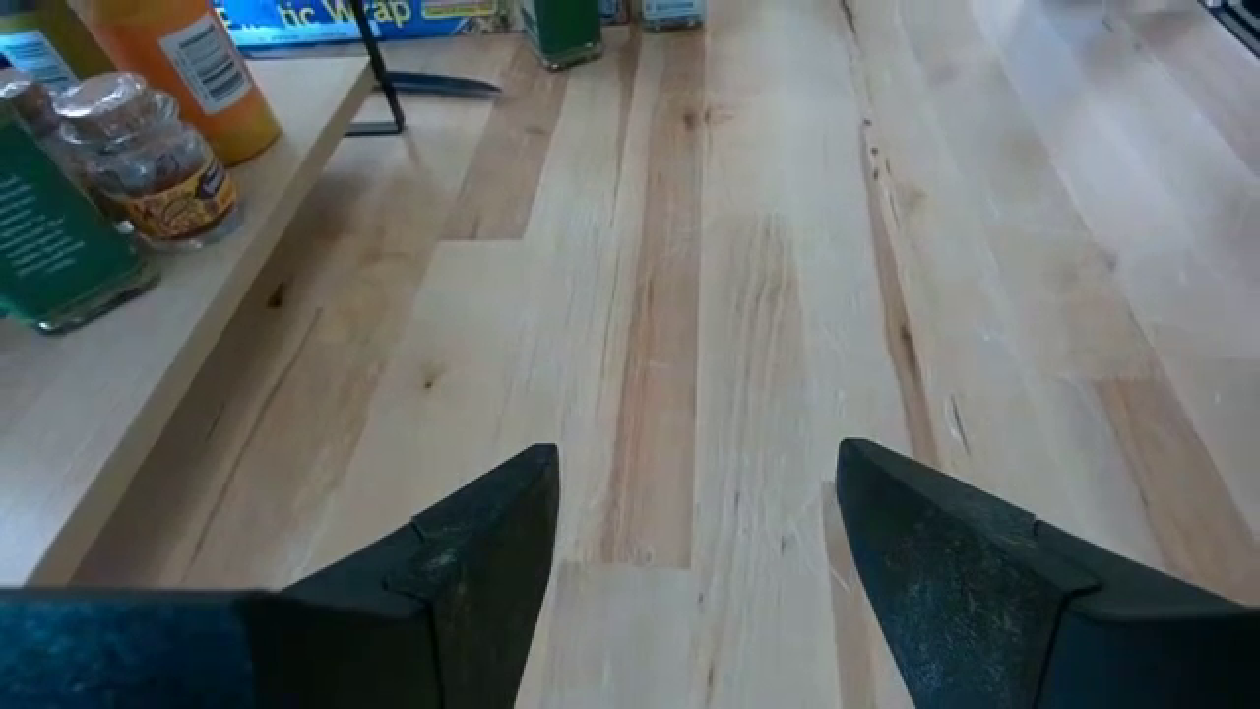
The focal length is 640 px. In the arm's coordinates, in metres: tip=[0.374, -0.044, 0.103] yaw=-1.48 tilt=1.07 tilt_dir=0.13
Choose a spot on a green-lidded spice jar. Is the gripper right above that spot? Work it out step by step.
Green-lidded spice jar: pixel (50, 48)
Spot straight below the gripper: (694, 662)
Error right in the image ≈ -0.221 m
Error up in the image ≈ 0.177 m
Image right, in the arm's axes = (cos(yaw), sin(yaw)) = (cos(-1.48), sin(-1.48)) = (0.091, -0.996)
Image up, in the arm's axes = (-sin(yaw), cos(yaw)) = (0.996, 0.091)
Move = error right · image right + error up · image up = -0.221 · (0.091, -0.996) + 0.177 · (0.996, 0.091) = (0.156, 0.236) m
New position = tip + move = (0.374, -0.044) + (0.156, 0.236) = (0.530, 0.192) m
Distance to move = √(0.156² + 0.236²) = 0.283 m
Lined up (within 0.02 m)? 0.283 ≥ 0.02, so no
